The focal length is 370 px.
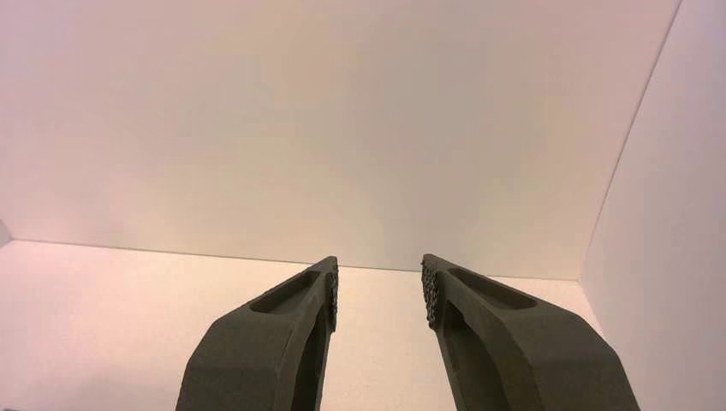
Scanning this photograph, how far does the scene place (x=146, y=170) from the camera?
0.632 meters

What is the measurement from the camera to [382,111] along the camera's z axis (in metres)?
0.522

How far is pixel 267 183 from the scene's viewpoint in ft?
1.994

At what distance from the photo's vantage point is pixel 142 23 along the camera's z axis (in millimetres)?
508

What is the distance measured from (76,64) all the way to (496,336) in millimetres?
708

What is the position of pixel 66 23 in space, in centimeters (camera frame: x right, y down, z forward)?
(-42.4, -26.8, 52.5)

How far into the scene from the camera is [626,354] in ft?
1.634

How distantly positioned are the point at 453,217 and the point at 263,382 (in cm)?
55.0

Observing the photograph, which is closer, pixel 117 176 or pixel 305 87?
pixel 305 87

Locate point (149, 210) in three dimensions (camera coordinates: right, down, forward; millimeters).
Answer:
(-388, 5, 675)

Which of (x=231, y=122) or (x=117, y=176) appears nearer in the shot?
(x=231, y=122)

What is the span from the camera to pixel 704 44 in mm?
392

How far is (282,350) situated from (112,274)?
73.7 cm

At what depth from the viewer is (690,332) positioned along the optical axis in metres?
0.405

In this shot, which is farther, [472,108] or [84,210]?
[84,210]

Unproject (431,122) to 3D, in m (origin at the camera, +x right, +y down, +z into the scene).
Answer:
(0.106, -0.123, 0.520)

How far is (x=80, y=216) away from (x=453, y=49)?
74.2 centimetres

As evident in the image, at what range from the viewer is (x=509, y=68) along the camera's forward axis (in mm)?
474

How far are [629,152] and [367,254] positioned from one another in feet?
1.381

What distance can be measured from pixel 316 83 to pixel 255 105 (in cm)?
10.2

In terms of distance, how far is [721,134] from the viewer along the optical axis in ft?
1.221

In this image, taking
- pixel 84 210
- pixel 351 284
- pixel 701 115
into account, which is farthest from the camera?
pixel 84 210

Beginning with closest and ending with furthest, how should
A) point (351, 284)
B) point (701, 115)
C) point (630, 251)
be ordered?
point (701, 115) → point (630, 251) → point (351, 284)
